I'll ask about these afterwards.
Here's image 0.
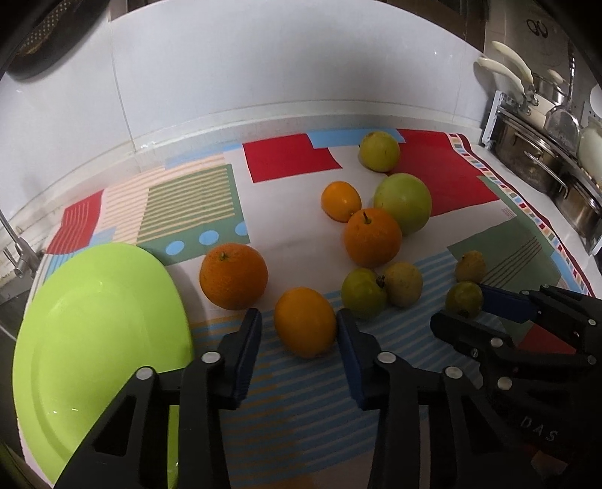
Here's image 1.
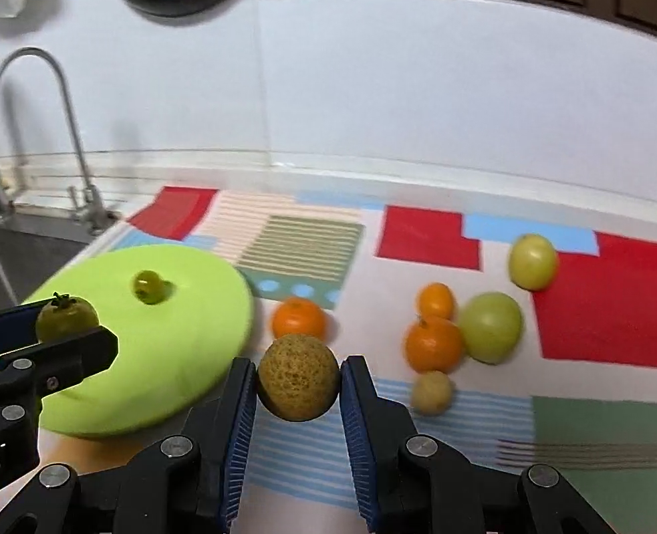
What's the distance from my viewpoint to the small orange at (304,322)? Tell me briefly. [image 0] Maybe 0.107 metres.
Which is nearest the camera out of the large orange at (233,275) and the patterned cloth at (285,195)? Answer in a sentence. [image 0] The large orange is closer.
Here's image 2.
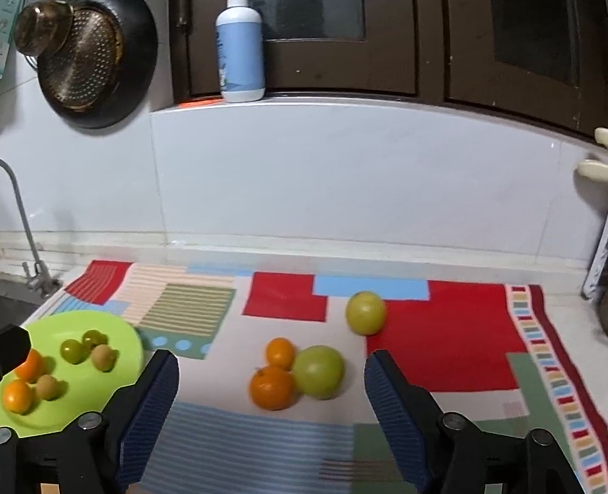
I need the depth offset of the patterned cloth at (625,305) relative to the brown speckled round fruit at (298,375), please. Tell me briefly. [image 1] Roughly 0.205 metres farther from the camera.
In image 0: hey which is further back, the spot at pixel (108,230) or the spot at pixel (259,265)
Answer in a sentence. The spot at pixel (108,230) is further.
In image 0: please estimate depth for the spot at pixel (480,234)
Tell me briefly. Estimated at 0.186 metres.
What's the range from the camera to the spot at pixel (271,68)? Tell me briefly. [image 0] Somewhere near 0.222 metres.
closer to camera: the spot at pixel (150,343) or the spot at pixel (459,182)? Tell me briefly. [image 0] The spot at pixel (150,343), by the look of it.
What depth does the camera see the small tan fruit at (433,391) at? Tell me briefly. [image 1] 0.240 metres from the camera.
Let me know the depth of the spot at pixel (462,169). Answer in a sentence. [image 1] I'd estimate 0.431 metres.
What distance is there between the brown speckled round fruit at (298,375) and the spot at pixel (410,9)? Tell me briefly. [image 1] Straight line: 0.380 metres.
